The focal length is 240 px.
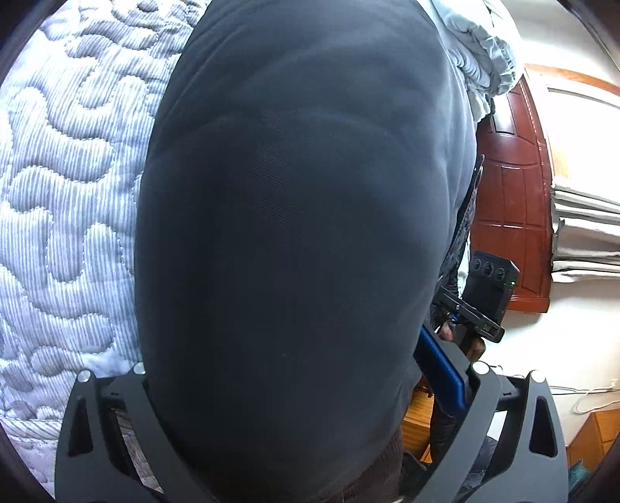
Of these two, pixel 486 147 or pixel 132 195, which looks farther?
pixel 486 147

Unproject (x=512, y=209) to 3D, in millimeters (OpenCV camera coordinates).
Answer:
(1136, -261, 979)

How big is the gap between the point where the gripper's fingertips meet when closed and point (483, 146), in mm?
1482

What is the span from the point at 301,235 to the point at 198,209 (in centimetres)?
2.7

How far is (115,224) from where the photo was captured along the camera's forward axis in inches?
2.71

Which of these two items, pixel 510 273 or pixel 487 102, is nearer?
pixel 510 273

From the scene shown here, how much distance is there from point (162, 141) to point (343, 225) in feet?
0.203

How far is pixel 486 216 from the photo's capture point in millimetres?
1069

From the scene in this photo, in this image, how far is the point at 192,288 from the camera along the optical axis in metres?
0.055

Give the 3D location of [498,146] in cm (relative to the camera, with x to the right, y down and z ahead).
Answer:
(108.7, -63.2, 96.4)

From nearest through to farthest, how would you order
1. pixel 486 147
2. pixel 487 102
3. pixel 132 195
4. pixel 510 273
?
pixel 132 195
pixel 510 273
pixel 487 102
pixel 486 147

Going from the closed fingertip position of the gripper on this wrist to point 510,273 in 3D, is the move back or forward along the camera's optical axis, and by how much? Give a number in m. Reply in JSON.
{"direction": "forward", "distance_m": 0.097}

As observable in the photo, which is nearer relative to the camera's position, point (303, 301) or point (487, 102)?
point (303, 301)

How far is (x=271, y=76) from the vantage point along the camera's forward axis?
0.160 ft

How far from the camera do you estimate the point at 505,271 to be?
0.761 ft

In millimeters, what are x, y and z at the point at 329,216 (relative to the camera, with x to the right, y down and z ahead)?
(4, -9, 54)

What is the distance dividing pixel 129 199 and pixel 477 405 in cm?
14.2

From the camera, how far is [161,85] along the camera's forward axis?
7.0cm

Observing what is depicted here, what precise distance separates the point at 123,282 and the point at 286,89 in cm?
9.0

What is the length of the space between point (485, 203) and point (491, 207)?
4.6 cm

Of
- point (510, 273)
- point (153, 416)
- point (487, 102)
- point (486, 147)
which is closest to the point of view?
point (153, 416)

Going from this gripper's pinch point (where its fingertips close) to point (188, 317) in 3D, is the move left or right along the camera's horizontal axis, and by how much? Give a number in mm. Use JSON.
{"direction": "left", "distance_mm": 32}

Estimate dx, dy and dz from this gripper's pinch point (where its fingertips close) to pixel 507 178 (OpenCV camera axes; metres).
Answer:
(1.122, -0.472, 0.841)

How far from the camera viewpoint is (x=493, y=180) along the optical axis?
1017 mm

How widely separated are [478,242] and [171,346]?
1.444 metres

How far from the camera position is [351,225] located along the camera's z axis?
5.5cm

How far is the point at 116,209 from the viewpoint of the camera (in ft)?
0.225
